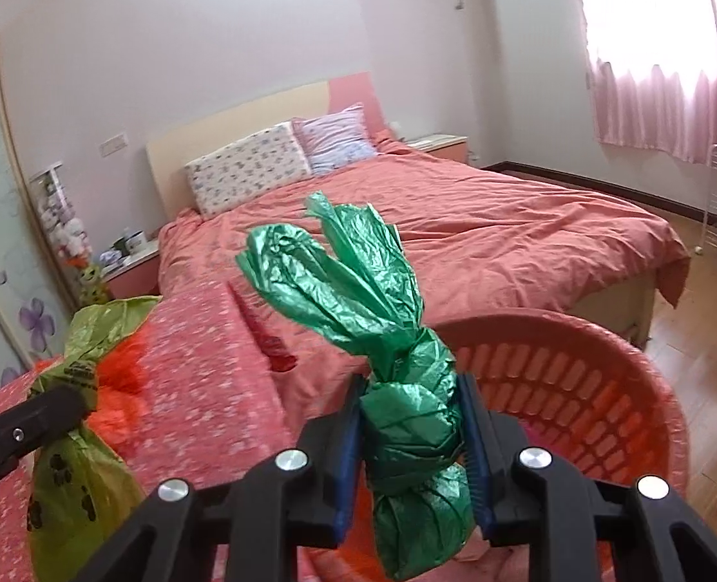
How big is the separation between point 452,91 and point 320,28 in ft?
3.67

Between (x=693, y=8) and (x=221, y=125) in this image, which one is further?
(x=221, y=125)

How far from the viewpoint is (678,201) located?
1.72m

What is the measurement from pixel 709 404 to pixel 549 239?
2.425 feet

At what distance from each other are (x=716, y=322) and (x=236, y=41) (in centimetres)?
285.8

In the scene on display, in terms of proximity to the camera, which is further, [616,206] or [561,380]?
[616,206]

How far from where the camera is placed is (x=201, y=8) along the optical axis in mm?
1832

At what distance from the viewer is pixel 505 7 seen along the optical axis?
2.26 metres

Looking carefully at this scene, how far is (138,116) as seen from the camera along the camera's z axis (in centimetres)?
196.0

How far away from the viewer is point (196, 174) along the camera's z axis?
2033mm

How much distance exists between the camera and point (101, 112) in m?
1.84

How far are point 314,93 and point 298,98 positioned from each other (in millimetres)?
110

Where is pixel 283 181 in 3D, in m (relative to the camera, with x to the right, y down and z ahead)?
(-0.431, -0.604, 2.134)

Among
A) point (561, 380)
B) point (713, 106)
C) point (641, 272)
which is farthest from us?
point (713, 106)

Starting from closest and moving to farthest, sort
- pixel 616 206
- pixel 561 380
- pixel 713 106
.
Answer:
pixel 561 380
pixel 616 206
pixel 713 106

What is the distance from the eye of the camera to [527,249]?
2.890 feet

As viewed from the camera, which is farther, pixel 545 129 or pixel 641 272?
pixel 545 129

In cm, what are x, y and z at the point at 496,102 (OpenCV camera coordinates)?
(107.7, -154.2, 281.9)

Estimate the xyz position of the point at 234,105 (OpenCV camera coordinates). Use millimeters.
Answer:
(-795, -1122, 2169)

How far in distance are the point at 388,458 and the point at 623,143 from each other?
8.450 feet

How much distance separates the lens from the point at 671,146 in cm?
159.5

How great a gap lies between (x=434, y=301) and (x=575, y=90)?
227.0cm

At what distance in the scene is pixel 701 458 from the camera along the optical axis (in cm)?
67.9
